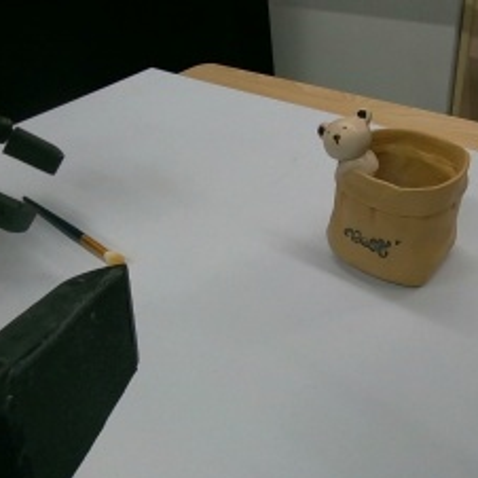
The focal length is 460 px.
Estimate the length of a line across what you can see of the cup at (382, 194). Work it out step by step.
True span ≈ 9.4 cm
Edges: (358, 269), (404, 131)
Span in the image = √((404 - 358)² + (269 - 131)²) = 145 px
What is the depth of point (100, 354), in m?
0.07
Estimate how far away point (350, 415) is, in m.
0.23
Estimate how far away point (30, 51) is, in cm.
112.9
